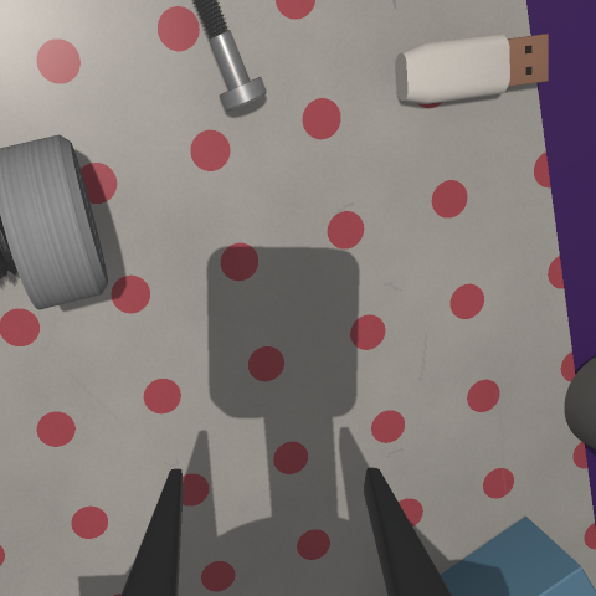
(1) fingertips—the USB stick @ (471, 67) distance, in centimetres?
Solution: about 11.8 centimetres
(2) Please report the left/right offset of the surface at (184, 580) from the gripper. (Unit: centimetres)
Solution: left 2.0 centimetres
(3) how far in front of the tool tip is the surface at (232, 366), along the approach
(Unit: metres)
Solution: about 0.061 metres
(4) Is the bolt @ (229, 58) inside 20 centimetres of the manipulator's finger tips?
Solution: yes
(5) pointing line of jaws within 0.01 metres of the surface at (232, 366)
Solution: no
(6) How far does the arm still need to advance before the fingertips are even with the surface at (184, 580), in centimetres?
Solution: about 3.4 centimetres
